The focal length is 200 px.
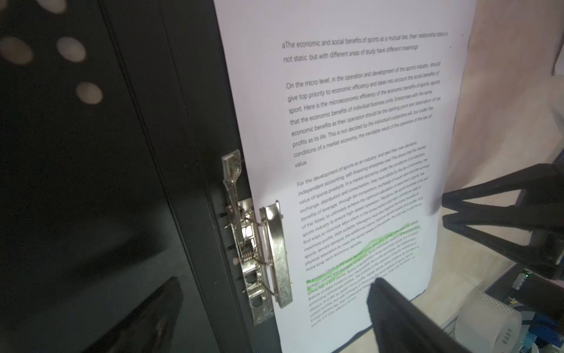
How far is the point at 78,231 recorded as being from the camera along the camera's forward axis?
0.301 ft

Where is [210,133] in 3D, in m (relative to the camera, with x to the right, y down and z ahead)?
(-0.034, -0.021, 0.104)

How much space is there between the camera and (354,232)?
172 millimetres

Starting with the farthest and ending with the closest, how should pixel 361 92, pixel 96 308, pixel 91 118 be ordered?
pixel 361 92 → pixel 96 308 → pixel 91 118

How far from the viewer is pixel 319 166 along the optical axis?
13.8 centimetres

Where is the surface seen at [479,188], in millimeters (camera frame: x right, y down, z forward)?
(204, 11, 196)

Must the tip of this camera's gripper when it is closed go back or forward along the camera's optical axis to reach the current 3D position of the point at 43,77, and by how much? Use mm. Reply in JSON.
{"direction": "back", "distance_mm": 19}

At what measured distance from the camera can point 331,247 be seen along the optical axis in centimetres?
16.5

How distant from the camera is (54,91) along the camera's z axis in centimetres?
7.7

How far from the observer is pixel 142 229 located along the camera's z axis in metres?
0.103

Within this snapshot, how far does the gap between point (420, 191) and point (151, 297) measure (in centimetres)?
23.2

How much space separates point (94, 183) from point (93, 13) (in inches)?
2.53

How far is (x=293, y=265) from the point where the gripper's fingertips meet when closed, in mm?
63

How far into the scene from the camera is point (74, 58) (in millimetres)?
77

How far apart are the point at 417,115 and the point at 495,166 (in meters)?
0.187

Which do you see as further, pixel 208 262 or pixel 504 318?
pixel 504 318

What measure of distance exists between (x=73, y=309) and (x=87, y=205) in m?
0.054

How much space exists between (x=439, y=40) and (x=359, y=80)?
0.274 feet

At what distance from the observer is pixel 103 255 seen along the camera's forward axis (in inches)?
3.88

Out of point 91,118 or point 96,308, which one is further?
point 96,308

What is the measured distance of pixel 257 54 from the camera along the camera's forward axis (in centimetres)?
10.3

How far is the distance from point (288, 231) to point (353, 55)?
118 millimetres

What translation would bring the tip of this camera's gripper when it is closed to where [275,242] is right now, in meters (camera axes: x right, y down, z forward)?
(0.001, -0.016, 0.019)

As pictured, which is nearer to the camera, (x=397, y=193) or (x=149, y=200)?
(x=149, y=200)

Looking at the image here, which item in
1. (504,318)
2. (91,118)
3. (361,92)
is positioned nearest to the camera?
(91,118)

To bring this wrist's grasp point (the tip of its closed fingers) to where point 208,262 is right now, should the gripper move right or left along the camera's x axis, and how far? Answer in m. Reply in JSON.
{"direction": "left", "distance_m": 0.041}

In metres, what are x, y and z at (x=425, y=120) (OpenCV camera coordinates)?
(0.132, -0.046, 0.172)
